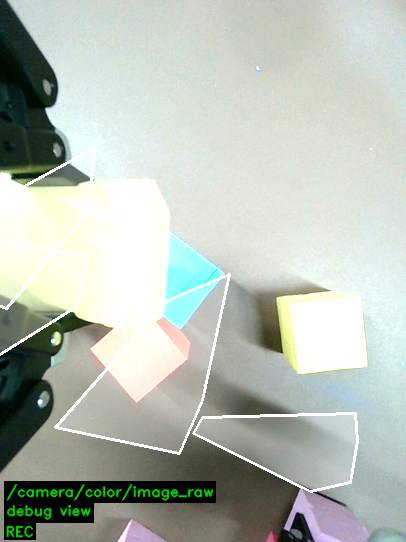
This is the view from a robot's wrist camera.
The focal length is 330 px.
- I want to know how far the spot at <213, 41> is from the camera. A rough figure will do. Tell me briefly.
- Around 33 centimeters.
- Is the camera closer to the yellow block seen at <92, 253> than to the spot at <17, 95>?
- No
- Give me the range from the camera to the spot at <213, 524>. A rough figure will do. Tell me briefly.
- Approximately 34 centimeters.
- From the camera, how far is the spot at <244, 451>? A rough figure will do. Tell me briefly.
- 34 centimeters from the camera.
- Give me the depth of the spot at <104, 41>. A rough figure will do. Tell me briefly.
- It's 34 centimeters away.
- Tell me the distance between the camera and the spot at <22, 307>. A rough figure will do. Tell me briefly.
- I'd say 9 centimeters.
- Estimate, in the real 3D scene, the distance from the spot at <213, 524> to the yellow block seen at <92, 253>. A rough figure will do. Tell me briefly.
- Estimated: 35 centimeters.
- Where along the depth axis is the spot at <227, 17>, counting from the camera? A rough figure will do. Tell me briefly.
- Its depth is about 33 centimeters.
